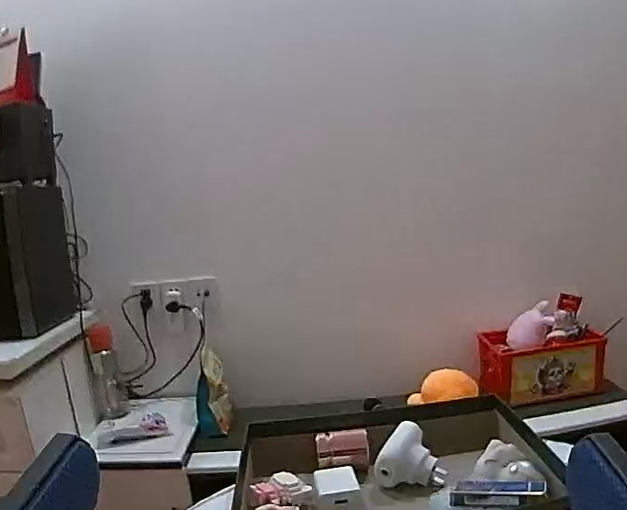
### Next, the distance between the surface at 152,251 and the surface at 299,100.
A: 0.58 m B: 2.86 m C: 1.68 m D: 0.99 m
A: 0.58 m

### Is the surface at 299,100 at less than 1.2 m from the camera?
A: Yes B: No
B: No

### The surface at 272,11 and the surface at 10,113: which is further from the camera?
A: the surface at 272,11 B: the surface at 10,113
A: the surface at 272,11

### How far do you reckon the surface at 272,11 is from the surface at 498,282?
A: 0.58 m B: 1.01 m
B: 1.01 m

### Is the surface at 498,282 nearer the camera than the surface at 153,483, or is it the reverse?
A: the surface at 153,483 B: the surface at 498,282
A: the surface at 153,483

### how far the surface at 10,113 from the surface at 355,19
A: 2.10 m B: 0.96 m C: 0.44 m
B: 0.96 m

### What's the z-distance of the surface at 152,251 from the camera?
A: 2.34 m B: 1.55 m C: 3.54 m D: 5.33 m
B: 1.55 m

### So how far away from us is the surface at 355,19 in this picture?
A: 2.11 m B: 1.50 m C: 1.07 m
B: 1.50 m

